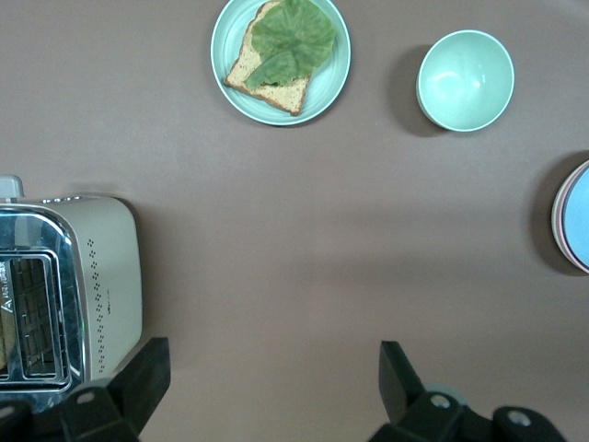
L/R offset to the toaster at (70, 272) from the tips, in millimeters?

Estimate: 235 mm to the left.

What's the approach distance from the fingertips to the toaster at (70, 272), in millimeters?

Roughly 217 mm ahead of the tips.

